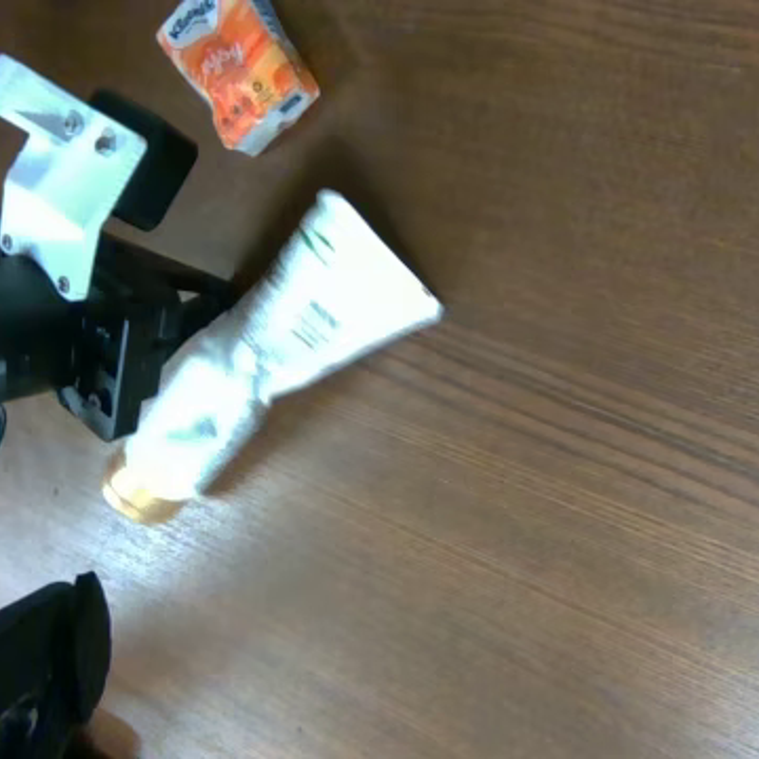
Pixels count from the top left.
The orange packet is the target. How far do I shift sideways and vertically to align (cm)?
Translate 9.5 cm left and 7.7 cm up.
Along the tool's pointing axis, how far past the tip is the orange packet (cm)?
Estimated 28.3 cm.
